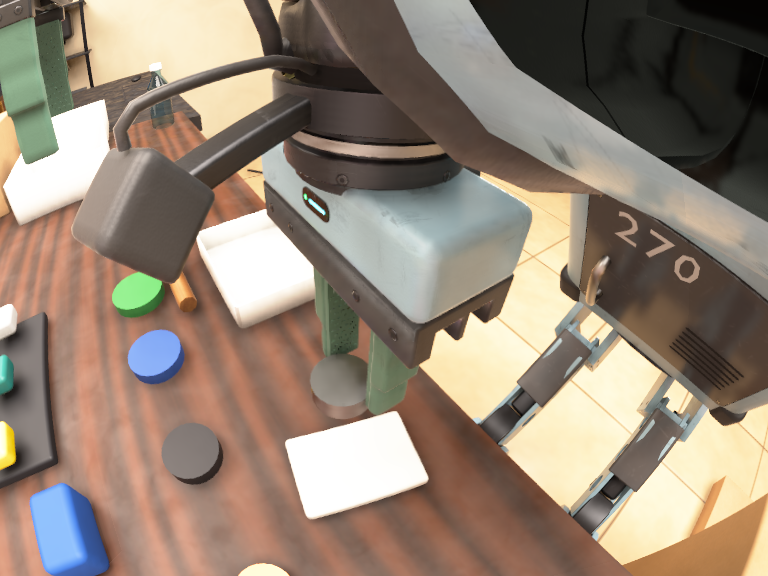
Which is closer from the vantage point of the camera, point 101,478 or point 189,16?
point 101,478

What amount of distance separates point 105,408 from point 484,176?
2576mm

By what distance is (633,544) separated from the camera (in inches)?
32.25

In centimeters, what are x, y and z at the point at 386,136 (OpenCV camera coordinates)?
(0.1, -3.9, 9.4)

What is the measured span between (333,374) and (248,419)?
0.500 ft

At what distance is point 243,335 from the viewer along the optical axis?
38.5cm

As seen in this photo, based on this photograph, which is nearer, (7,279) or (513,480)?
(513,480)

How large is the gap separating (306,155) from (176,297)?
36.0cm

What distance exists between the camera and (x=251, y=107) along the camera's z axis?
2.867 meters

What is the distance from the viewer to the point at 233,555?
224 millimetres

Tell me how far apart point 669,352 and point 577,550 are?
27.8 cm

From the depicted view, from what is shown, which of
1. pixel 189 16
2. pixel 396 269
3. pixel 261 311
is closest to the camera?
pixel 396 269

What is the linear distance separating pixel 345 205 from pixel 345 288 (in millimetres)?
34

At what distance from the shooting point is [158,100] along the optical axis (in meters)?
0.065

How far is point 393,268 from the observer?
10.5 cm

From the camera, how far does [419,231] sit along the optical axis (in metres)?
0.096

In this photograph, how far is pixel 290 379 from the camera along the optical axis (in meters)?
0.351

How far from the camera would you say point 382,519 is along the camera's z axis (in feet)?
0.853

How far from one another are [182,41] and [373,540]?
123.39 inches

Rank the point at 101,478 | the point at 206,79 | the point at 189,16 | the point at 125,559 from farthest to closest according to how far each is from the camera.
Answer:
the point at 189,16
the point at 101,478
the point at 125,559
the point at 206,79

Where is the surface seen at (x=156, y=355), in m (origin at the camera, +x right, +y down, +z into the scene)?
(-0.225, 0.067, 0.336)

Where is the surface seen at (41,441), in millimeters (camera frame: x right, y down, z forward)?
(-319, 143, 241)

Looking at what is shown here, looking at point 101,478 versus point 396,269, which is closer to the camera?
point 396,269
